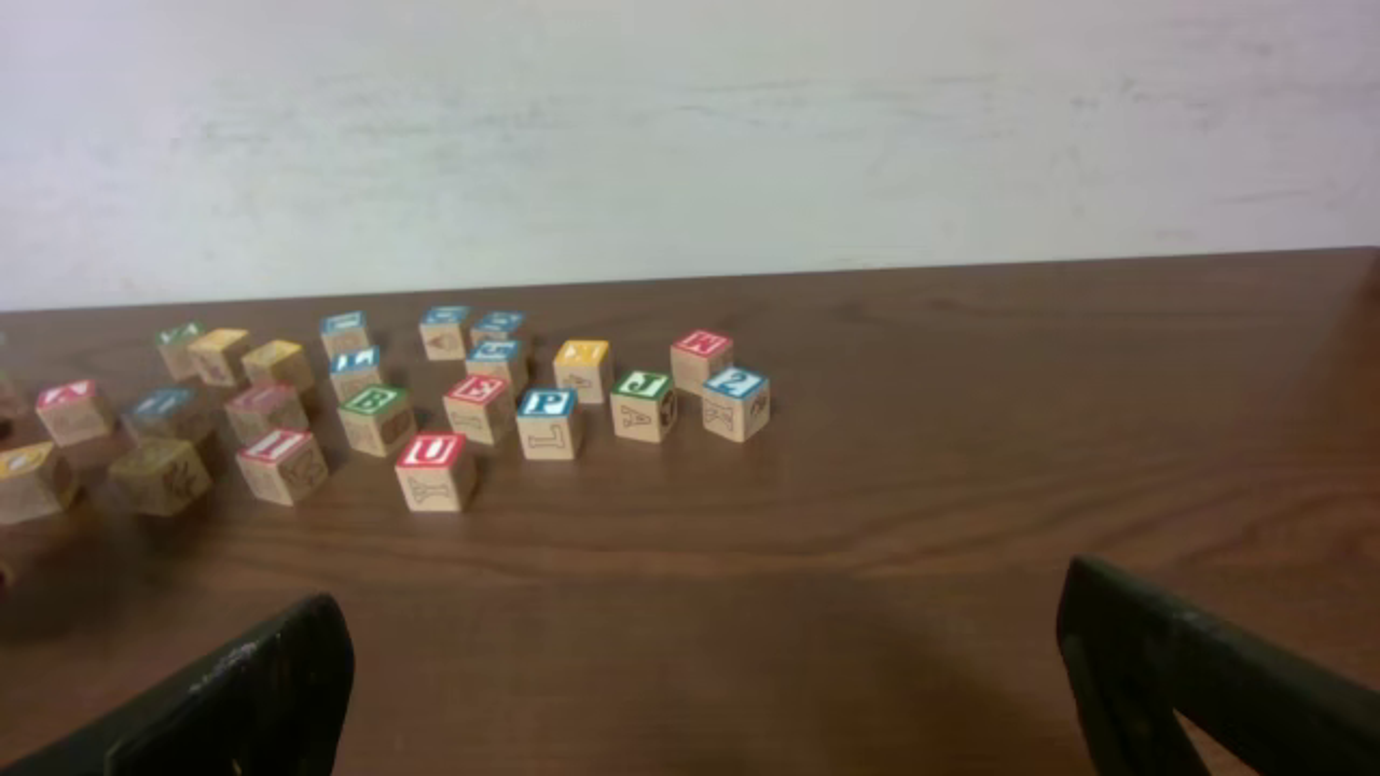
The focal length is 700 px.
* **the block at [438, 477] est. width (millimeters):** 39
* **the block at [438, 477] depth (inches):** 14.2
